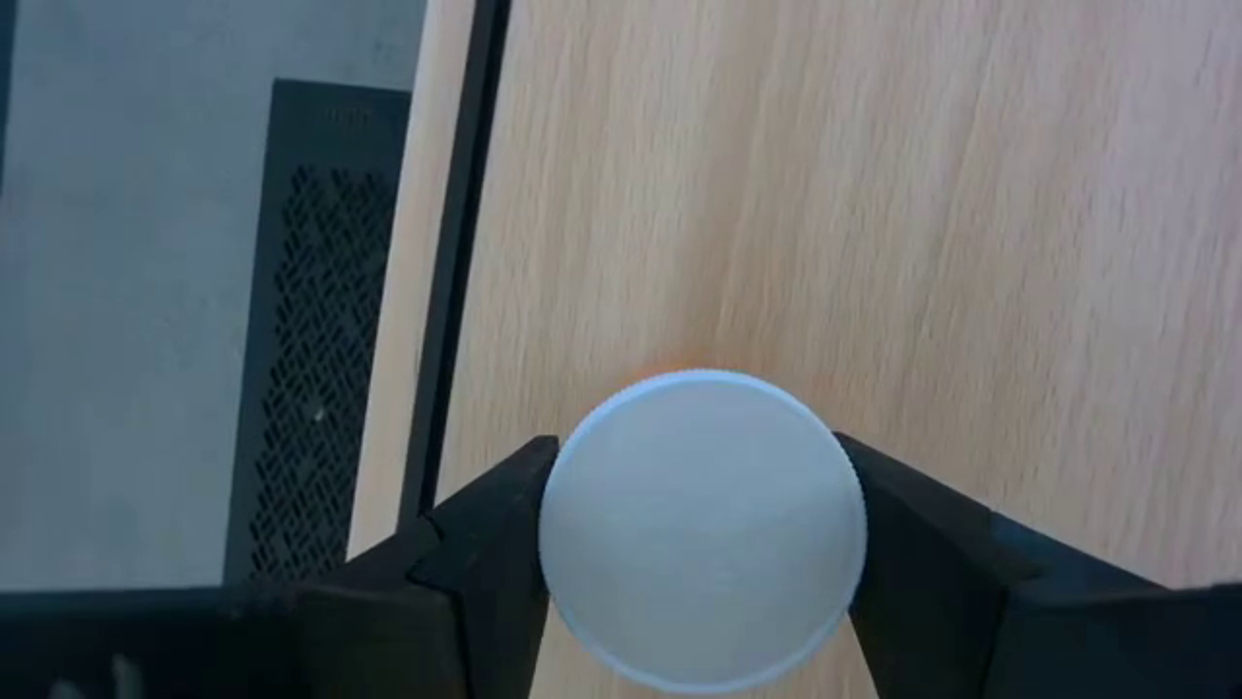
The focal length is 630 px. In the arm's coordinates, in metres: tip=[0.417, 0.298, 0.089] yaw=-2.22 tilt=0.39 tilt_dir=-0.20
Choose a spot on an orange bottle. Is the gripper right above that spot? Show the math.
Orange bottle: at (699, 503)
Where the gripper would land: (685, 465)
Offset right in the image: about 0.004 m
Offset up in the image: about -0.001 m
Image right, in the arm's axes = (cos(yaw), sin(yaw)) = (cos(-2.22), sin(-2.22)) = (-0.605, -0.797)
Image up, in the arm's axes = (-sin(yaw), cos(yaw)) = (0.797, -0.605)
Move = offset right * image right + offset up * image up = 0.004 * (-0.605, -0.797) + (-0.001) * (0.797, -0.605) = (-0.003, -0.003) m
Goal = tip + move = (0.417, 0.298) + (-0.003, -0.003) = (0.414, 0.295) m
Distance to move = sqrt((-0.003)^2 + (-0.003)^2) = 0.004 m
Lined up (within 0.02 m)? 0.004 < 0.02, so yes
